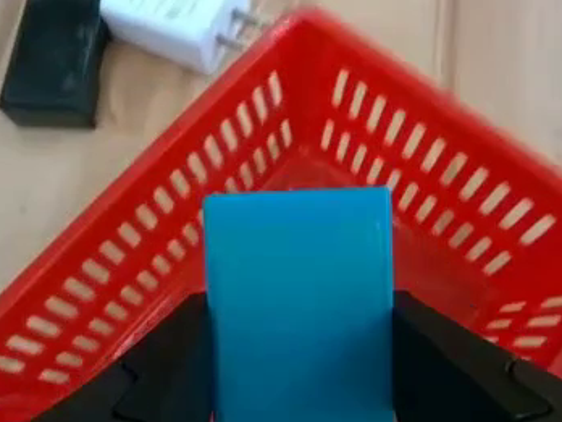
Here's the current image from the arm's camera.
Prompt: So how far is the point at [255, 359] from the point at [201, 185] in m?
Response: 0.082

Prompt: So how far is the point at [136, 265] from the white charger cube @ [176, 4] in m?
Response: 0.104

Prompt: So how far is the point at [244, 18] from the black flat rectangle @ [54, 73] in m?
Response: 0.078

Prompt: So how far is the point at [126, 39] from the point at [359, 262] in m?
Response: 0.165

